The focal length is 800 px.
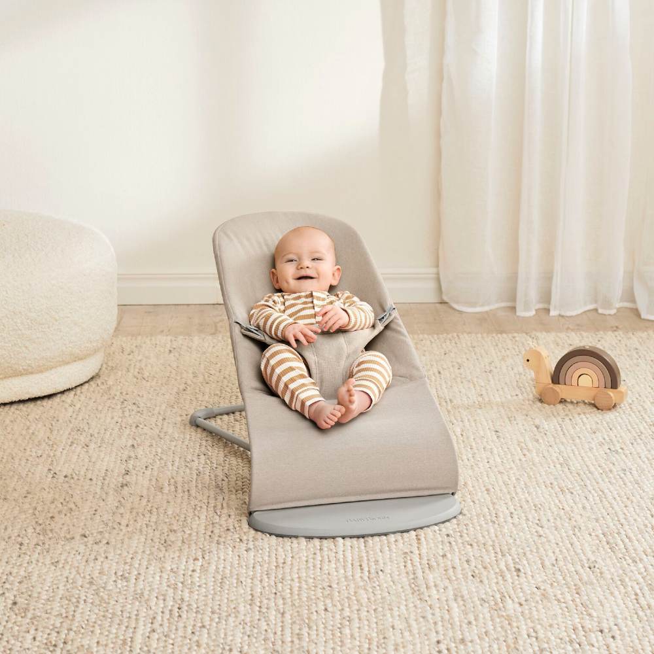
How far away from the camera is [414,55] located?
2984mm

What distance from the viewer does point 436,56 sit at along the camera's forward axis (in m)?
2.99

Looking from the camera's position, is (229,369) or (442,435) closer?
(442,435)

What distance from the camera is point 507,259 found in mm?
3176

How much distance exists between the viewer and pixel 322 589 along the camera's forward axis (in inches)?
58.8

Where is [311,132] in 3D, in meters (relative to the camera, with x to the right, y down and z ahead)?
(-0.06, -0.75, 3.08)

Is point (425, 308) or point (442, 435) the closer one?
point (442, 435)

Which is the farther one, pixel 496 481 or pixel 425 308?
pixel 425 308

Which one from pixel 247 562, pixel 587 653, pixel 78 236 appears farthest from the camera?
pixel 78 236

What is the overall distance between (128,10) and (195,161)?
23.1 inches

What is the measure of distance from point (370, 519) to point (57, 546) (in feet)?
2.09

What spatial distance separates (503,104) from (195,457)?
5.95 ft

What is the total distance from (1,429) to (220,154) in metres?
1.41

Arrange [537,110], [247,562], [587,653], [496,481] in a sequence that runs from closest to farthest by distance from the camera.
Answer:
[587,653], [247,562], [496,481], [537,110]

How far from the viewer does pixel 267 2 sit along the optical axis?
2.94 m

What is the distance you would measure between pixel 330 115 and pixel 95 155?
92cm

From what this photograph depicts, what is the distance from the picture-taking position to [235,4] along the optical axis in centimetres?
294

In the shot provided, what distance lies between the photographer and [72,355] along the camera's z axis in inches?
92.1

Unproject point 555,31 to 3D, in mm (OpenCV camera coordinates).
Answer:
(828, -1069, 2912)

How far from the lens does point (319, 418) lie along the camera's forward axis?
5.68 ft

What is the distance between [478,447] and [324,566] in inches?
25.3

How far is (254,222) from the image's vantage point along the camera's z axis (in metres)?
2.17

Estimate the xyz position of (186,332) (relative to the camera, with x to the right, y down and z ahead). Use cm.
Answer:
(-52, 2, 296)
